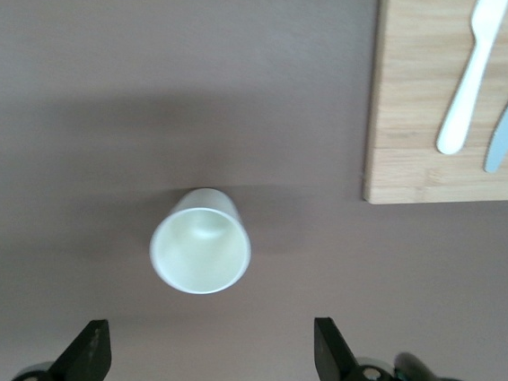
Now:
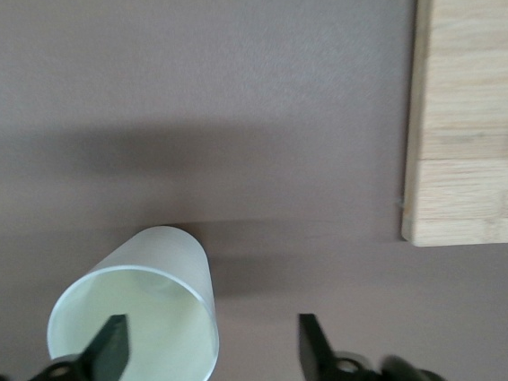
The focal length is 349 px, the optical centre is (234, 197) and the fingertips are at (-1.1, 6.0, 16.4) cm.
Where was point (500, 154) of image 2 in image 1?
[425, 145]
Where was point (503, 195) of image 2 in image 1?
[427, 172]
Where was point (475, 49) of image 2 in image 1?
[410, 79]
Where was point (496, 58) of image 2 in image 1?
[423, 85]
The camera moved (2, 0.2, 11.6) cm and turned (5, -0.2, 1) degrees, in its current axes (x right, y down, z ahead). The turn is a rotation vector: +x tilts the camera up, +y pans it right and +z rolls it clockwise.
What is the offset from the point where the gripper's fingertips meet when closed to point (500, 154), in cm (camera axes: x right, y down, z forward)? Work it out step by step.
Match in image 1: (425, 145)
Lens distortion: small
Without the rotation = (425, 145) rotated by (-5, 0.2, -1) degrees = (424, 172)
Disparity in x = 424 - 500 = -76 px
Pixels from centre = 424 - 234 = 190 px
Depth = (focal length * move right - pixels from centre * move ahead) / disparity = (349 * 2 - 190 * 11.6) / (-76) = (698 - 2204) / (-76) = -1506 / (-76) = 19.8 cm
Right of the camera ~ 15.3 cm
Down from the camera ~ -2.5 cm
From the fingertips = (right, down, depth) - fingertips = (15.3, -2.5, 19.8) - (-1.1, 6.0, 16.4) = (16.4, -8.5, 3.4) cm
Would closing now pinch that exact spot? no
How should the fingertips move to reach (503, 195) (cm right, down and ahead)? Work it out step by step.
Match in image 1: (427, 172)
Lens distortion: small
Without the rotation = (427, 172) rotated by (-5, 0.2, -1) degrees = (428, 199)
Disparity in x = 428 - 503 = -75 px
Pixels from centre = 428 - 234 = 194 px
Depth = (focal length * move right - pixels from centre * move ahead) / disparity = (349 * 2 - 194 * 11.6) / (-75) = (698 - 2250.4) / (-75) = -1552.4 / (-75) = 20.7 cm
Right of the camera ~ 16.2 cm
Down from the camera ~ -0.1 cm
From the fingertips = (right, down, depth) - fingertips = (16.2, -0.1, 20.7) - (-1.1, 6.0, 16.4) = (17.3, -6.1, 4.3) cm
Would closing now pinch that exact spot? no
